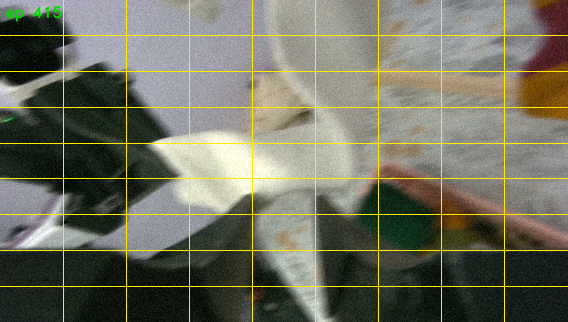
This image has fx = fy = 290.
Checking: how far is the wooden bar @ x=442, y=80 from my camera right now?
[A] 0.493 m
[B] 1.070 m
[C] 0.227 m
[A]

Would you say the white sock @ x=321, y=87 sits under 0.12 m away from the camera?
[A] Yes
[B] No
[B]

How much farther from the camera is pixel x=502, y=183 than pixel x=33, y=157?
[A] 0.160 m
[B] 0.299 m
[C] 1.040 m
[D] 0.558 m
[A]

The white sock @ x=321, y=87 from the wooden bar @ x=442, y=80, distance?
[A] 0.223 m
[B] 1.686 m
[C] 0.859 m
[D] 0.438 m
[D]

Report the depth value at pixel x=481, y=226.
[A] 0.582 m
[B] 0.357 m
[B]

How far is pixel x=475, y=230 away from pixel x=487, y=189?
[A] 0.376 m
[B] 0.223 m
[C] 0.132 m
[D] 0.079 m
[D]

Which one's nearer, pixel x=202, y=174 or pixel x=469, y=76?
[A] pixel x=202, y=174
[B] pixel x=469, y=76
[A]

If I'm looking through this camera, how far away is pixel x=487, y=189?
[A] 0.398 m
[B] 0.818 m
[A]

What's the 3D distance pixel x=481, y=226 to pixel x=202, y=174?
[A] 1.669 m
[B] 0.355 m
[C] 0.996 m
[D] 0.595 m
[B]

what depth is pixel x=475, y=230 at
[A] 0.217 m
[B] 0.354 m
[B]

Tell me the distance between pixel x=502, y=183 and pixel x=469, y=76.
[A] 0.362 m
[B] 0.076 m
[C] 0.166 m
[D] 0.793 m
[C]

